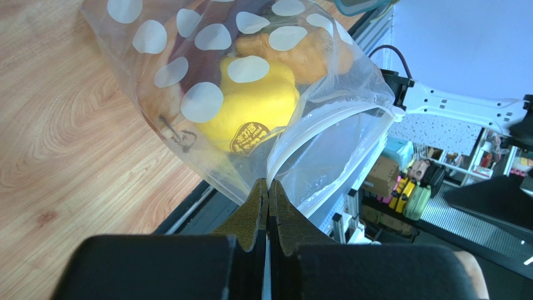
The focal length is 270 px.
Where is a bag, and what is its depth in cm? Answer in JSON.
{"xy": [419, 199], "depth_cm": 389.8}
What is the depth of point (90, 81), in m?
0.245
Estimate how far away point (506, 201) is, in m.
0.233
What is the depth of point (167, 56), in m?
0.179
